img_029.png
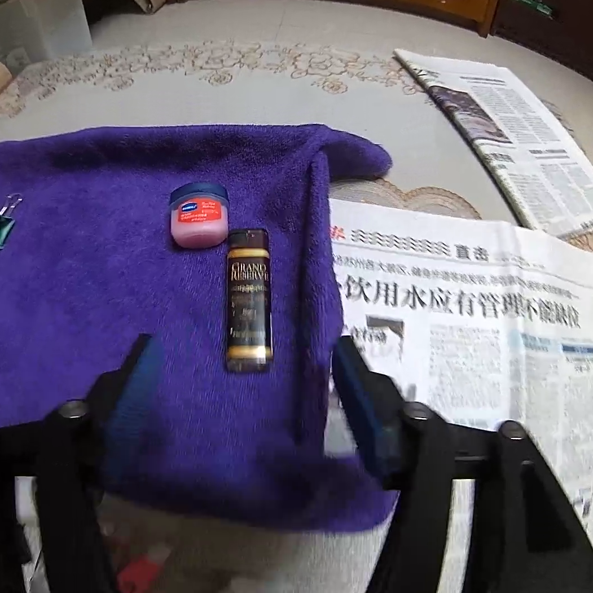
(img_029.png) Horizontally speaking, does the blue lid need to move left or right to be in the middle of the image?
Right
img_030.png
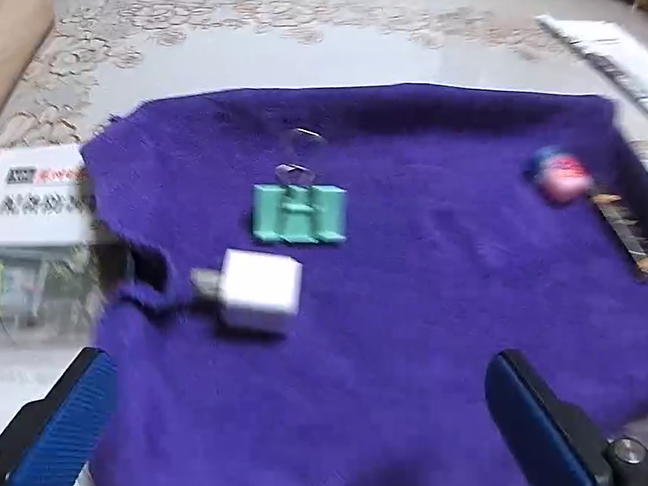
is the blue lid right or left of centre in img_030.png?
Right
